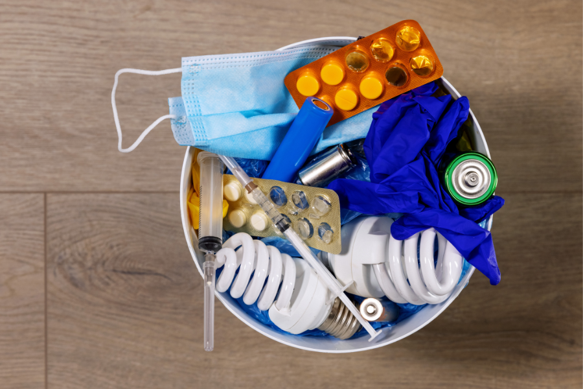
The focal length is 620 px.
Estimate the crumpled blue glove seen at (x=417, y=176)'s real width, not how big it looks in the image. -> Approx. 9.1 cm
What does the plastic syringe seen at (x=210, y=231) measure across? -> Approx. 1.5 cm
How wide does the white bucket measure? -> Approx. 20.1 cm
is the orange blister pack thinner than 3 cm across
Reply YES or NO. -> NO
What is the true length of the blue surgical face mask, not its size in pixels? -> Approx. 16.5 cm
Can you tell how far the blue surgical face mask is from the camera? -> Approx. 39.9 cm
